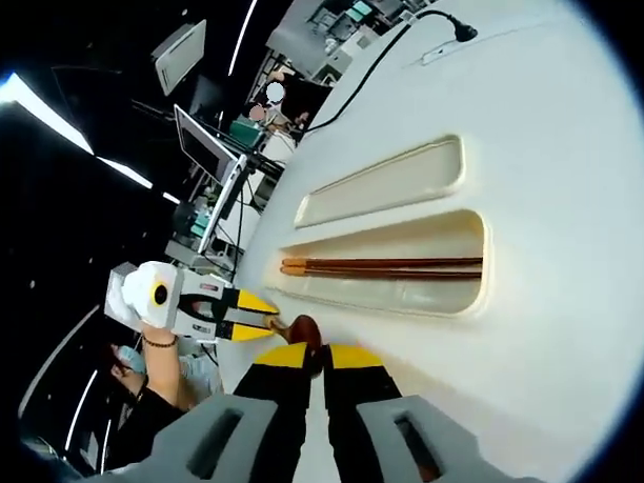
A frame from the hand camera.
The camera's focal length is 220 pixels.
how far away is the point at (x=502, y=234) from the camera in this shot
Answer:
0.09 metres
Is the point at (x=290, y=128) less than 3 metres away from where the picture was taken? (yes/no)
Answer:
Yes
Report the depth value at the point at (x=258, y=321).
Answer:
0.26 metres
